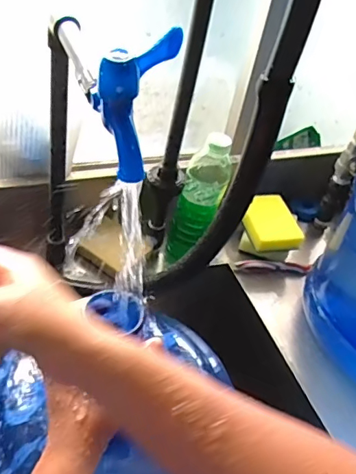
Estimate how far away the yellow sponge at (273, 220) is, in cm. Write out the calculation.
Edges: (243, 227), (300, 227)
Physical size ≈ 8.8 cm
Size in the image = 300 − 243 = 57 px
Focal length ≈ 480 px
Distance from the camera = focal length × physical size ÷ size in the image = 480 × 8.8 ÷ 57 = 74.1 cm
